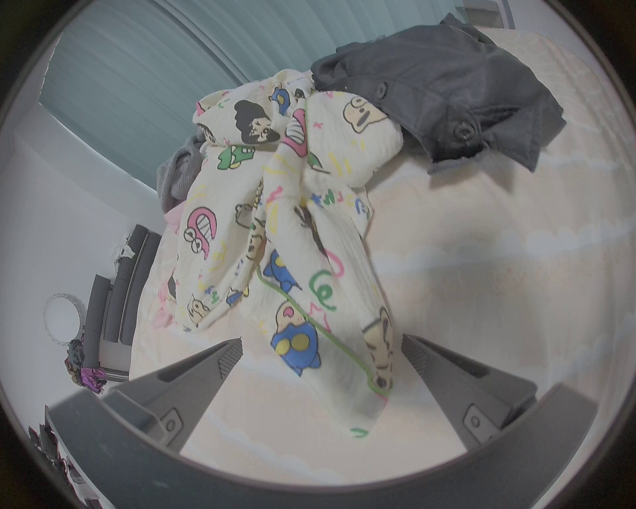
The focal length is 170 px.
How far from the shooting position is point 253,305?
14.0cm

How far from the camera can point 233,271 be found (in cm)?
14.4

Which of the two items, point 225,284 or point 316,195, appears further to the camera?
point 225,284

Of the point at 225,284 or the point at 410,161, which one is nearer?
the point at 410,161

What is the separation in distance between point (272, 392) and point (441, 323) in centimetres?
12.0

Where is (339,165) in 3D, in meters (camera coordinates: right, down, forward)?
(0.014, -0.060, 0.106)

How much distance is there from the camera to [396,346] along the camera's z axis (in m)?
0.081

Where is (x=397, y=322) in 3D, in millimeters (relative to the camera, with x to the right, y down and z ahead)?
(44, 37, 85)

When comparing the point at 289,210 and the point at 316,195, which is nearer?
the point at 289,210

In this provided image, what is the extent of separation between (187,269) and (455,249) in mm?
223

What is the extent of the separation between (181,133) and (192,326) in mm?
1715

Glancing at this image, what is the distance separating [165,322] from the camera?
0.699 ft

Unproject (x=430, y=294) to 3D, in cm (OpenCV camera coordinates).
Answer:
(6.2, 2.2, 8.2)

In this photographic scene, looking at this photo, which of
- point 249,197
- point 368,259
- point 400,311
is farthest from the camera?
point 249,197

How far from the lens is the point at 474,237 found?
0.079m

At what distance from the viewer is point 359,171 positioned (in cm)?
10.6

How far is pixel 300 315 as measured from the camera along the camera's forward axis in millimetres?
115

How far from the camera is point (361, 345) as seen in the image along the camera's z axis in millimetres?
87

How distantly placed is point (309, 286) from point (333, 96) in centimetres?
14.3

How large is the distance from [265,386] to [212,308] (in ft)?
0.308

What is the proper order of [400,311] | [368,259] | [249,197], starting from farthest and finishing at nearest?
[249,197], [368,259], [400,311]

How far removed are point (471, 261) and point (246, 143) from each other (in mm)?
195

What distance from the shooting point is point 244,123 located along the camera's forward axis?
0.407ft
